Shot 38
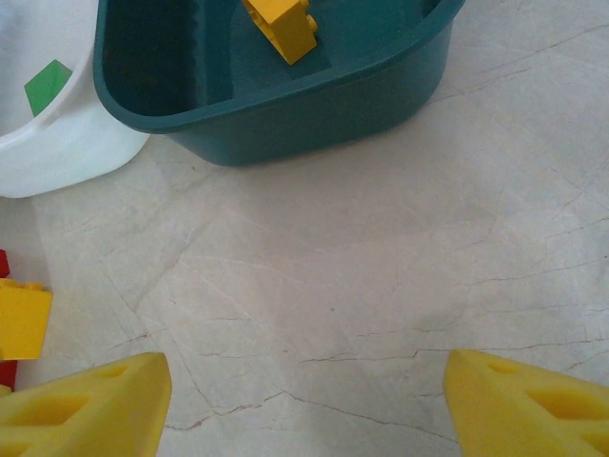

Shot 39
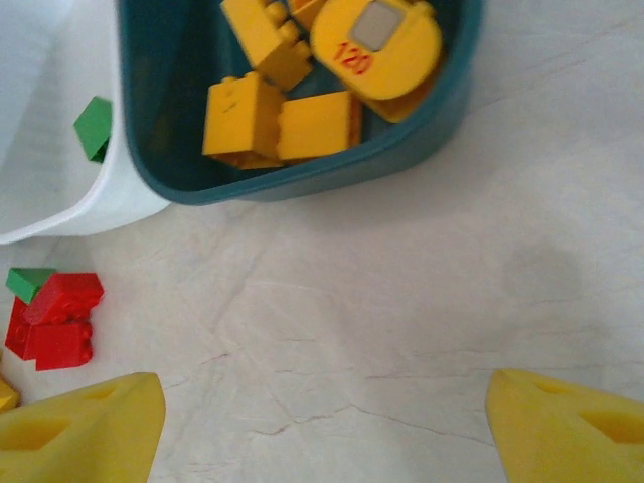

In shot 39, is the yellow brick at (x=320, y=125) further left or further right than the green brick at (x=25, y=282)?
right
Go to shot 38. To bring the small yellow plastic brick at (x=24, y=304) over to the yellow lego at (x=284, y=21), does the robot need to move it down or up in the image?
up
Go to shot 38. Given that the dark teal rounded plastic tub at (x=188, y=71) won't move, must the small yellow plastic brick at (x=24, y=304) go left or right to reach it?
right
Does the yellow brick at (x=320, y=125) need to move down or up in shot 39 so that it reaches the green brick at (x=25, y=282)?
down
